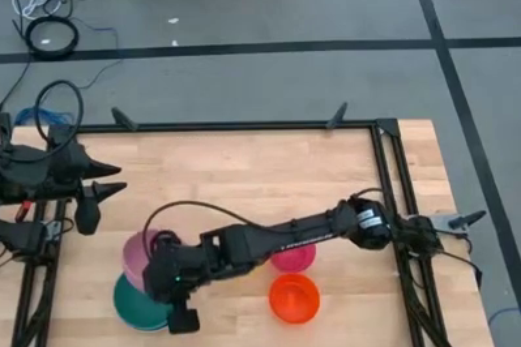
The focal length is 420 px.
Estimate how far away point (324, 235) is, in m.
0.678
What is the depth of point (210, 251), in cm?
67.1
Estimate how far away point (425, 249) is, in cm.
91.4
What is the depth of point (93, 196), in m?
0.683
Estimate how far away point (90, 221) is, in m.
0.654
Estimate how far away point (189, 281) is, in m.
0.724
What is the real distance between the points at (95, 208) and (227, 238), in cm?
21.5
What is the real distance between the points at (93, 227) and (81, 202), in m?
0.045
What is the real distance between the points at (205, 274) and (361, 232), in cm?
27.0
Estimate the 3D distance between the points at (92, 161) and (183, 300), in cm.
30.0
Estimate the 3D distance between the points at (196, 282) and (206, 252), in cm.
8.0
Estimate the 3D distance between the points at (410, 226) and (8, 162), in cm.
74.3
